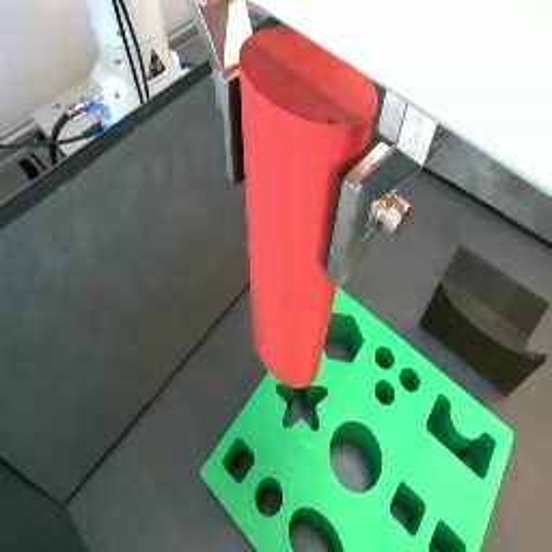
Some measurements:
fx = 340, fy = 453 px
Q1. I need the actual distance from point column 203, row 197 to point column 337, row 26, not the on-screen one. Use cm. A rough figure will do.
A1. roughly 38 cm

Q2. Point column 108, row 471 or point column 337, row 26, which one's closer?
A2. point column 337, row 26

Q3. Which has more distance from the camera: point column 111, row 402 or point column 499, row 240?
A3. point column 499, row 240

Q4. Check whether the distance from the camera to point column 203, row 197 exceeds 100 cm. Write 1 for yes and 0 for no.
A4. 0

Q5. How far is point column 108, row 471 located from point column 111, row 402? Use cm. A rough figure will do.
A5. roughly 6 cm

Q6. How much farther from the viewer is point column 287, row 494 than point column 365, row 175? Use cm. A rough figure will do.
A6. roughly 21 cm

Q7. Quick check: how far is point column 499, row 240 from point column 287, row 494? Use cm. A rough figure will do.
A7. roughly 45 cm

